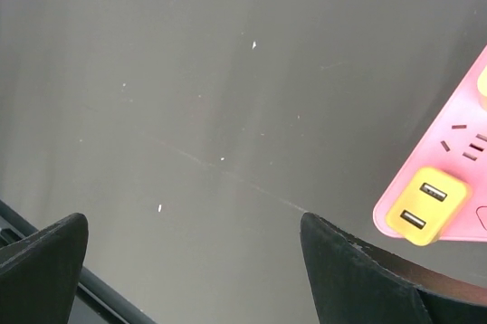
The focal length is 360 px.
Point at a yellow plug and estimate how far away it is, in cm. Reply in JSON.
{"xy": [433, 197], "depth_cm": 18.6}
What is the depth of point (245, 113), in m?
0.323
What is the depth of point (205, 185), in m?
0.346
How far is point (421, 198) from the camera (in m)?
0.189
